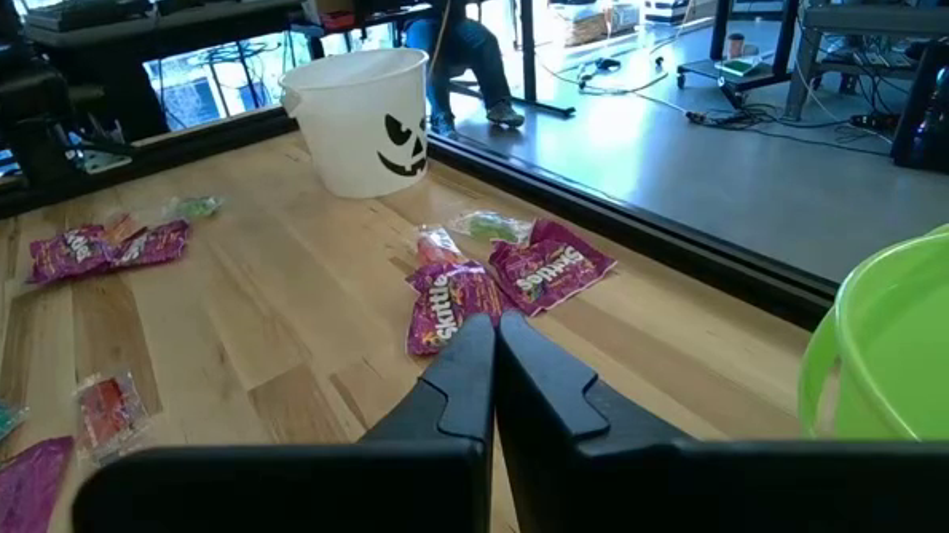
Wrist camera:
<question>Does a rightward nudge carry the lime green bucket at (882, 331) away from the centre or toward the centre of the image?</question>
<answer>away from the centre</answer>
<question>To fix the centring error on the lime green bucket at (882, 331), should the camera be rotated right or left?</question>
<answer>right</answer>
